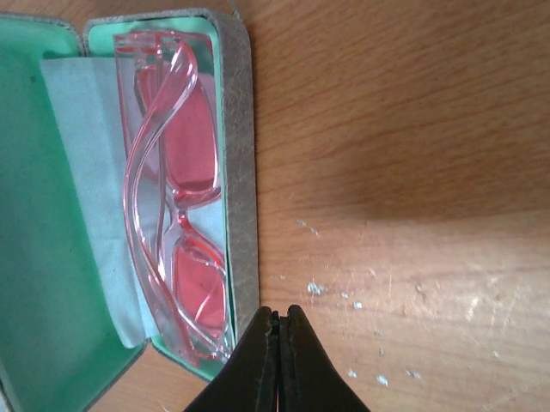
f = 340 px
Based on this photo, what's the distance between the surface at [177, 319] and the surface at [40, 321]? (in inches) 2.2 inches
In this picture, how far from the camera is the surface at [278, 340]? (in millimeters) 76 millimeters
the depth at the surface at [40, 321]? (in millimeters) 137 millimeters
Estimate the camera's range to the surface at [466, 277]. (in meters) 0.098 meters
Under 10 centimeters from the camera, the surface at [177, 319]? nope
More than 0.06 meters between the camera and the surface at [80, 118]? yep
